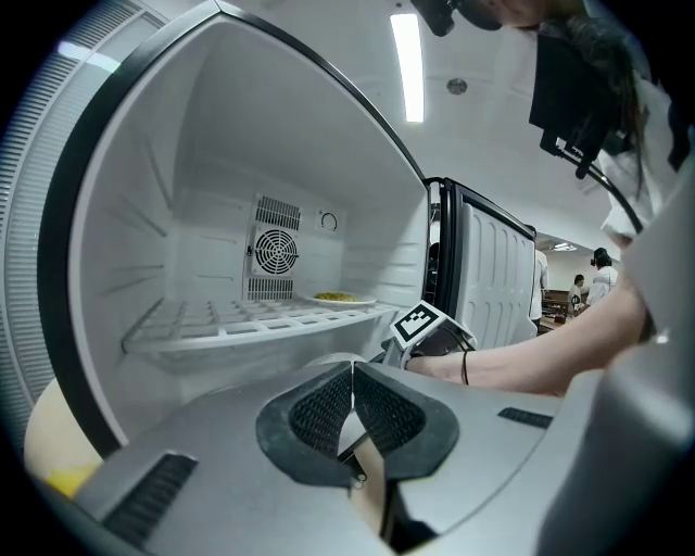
[INFO] depth diff point 297,275 - point 394,419 (cm): 26.1
[INFO] more distant of point 481,264 / point 219,235: point 481,264
[INFO] point 232,156 vs point 455,192 nearer: point 232,156
[INFO] point 417,338 z-depth (cm): 17.9
[INFO] distance point 232,156 to point 417,338 (cm): 35.9
[INFO] point 394,419 to point 481,264 straight line (cm): 35.6
[INFO] line length point 219,235 to point 455,192 (cm): 41.1
